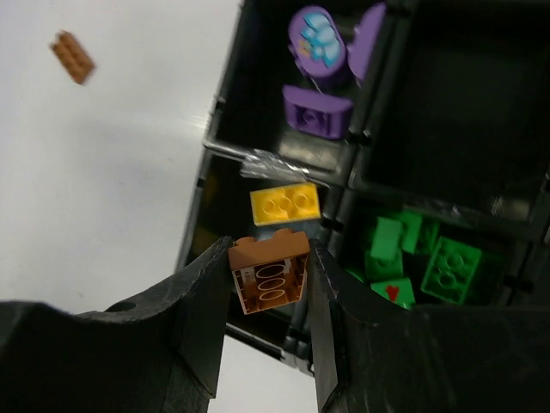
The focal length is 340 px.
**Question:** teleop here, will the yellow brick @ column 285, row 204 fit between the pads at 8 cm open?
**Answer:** Yes

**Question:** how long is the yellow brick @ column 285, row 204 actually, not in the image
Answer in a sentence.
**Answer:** I'd guess 6.4 cm.

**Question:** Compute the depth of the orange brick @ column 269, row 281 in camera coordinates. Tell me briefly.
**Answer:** Around 15.3 cm.

